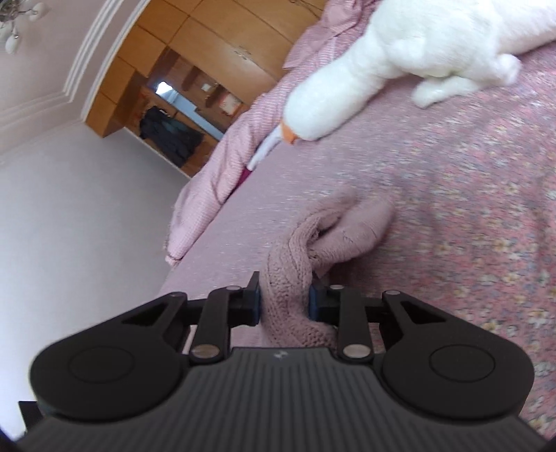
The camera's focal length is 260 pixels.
hey which is further back, pixel (x=284, y=381) or pixel (x=122, y=200)
=> Pixel (x=122, y=200)
How far does the camera sit from pixel (x=209, y=20)?
=> 2.056 metres
What depth would a depth sensor at the camera report for pixel (x=241, y=129)?
=> 1.021 metres
Which one is deeper in the image, pixel (x=329, y=182) or pixel (x=348, y=308)?
=> Pixel (x=329, y=182)
what is distance of pixel (x=218, y=141) to the camera
=> 3.102 metres
What is the direct line distance between pixel (x=329, y=182) and pixel (x=218, y=141)?
=> 3.004 metres
